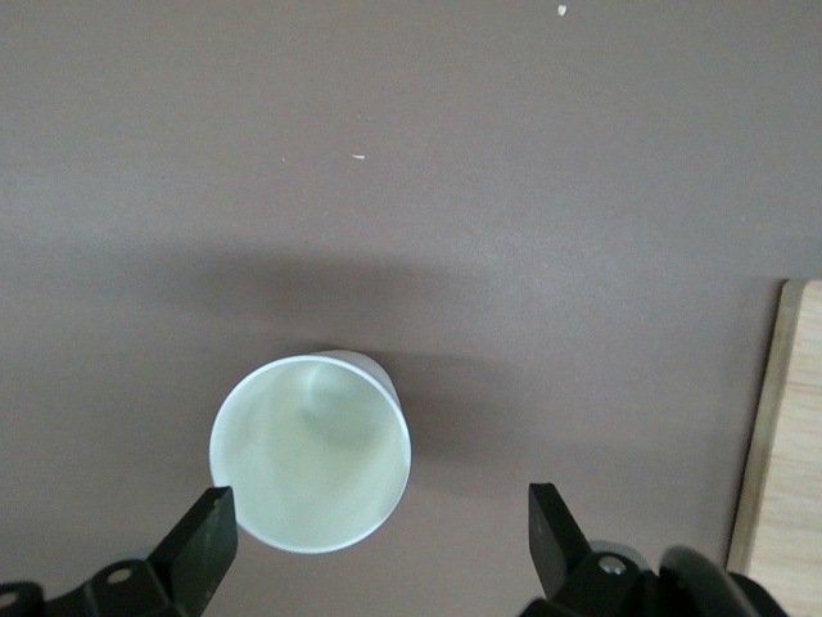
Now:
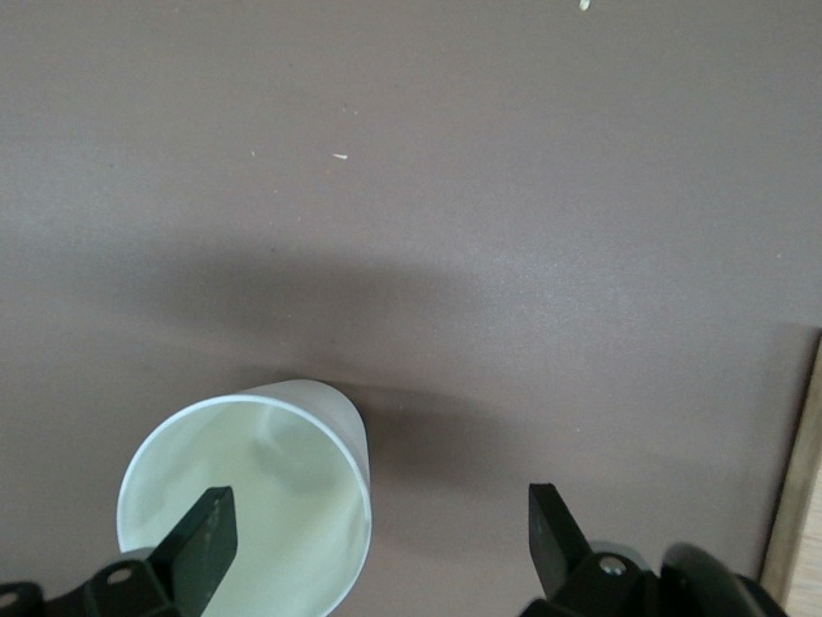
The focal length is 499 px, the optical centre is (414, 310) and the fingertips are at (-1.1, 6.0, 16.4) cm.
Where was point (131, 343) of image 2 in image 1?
[191, 328]
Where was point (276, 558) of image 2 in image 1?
[331, 493]
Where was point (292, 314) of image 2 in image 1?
[325, 295]
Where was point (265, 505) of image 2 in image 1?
[316, 457]
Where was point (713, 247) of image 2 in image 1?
[686, 214]
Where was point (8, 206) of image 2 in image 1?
[79, 218]
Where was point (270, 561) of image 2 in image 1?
[324, 498]
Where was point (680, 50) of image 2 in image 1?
[647, 45]
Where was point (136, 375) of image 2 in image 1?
[198, 355]
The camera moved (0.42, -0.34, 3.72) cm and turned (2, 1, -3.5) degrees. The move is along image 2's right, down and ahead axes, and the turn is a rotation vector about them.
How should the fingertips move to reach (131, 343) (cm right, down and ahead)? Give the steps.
Match in image 1: (191, 328)
Lens distortion: small
Without the rotation = (191, 328) rotated by (-2, -1, 3.5) degrees = (179, 332)
Disparity in x = 179 - 131 = 48 px
Pixels from centre = 179 - 414 = -235 px
Depth = (focal length * move right - pixels from centre * move ahead) / disparity = (499 * 0.42 - (-235) * 3.72) / 48 = (209.58 - (-874.2)) / 48 = 1083.78 / 48 = 22.6 cm
Right of the camera = (x - centre x) * depth / focal length = (131 - 414) * 22.6 / 499 = -12.8 cm
Down from the camera = (y - centre y) * depth / focal length = (343 - 310) * 22.6 / 499 = 1.5 cm
Offset = (right, down, depth) - fingertips = (-12.8, 1.5, 22.6) - (-1.1, 6.0, 16.4) = (-11.7, -4.5, 6.2) cm
If I closed now, would that point be between the fingertips? no
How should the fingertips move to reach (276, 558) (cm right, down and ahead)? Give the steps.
Match in image 1: (331, 493)
Lens distortion: small
Without the rotation = (331, 493) rotated by (-2, -1, 3.5) degrees = (309, 508)
Disparity in y = 508 - 558 = -50 px
Pixels from centre = 508 - 310 = 198 px
Depth = (focal length * move down - pixels from centre * move ahead) / disparity = (499 * (-0.34) - 198 * 3.72) / (-50) = (-169.66 - 736.56) / (-50) = -906.22 / (-50) = 18.1 cm
Right of the camera = (x - centre x) * depth / focal length = (276 - 414) * 18.1 / 499 = -5.0 cm
Down from the camera = (y - centre y) * depth / focal length = (558 - 310) * 18.1 / 499 = 9.0 cm
Offset = (right, down, depth) - fingertips = (-5.0, 9.0, 18.1) - (-1.1, 6.0, 16.4) = (-3.9, 3.0, 1.7) cm
If I closed now, would that point be between the fingertips? no
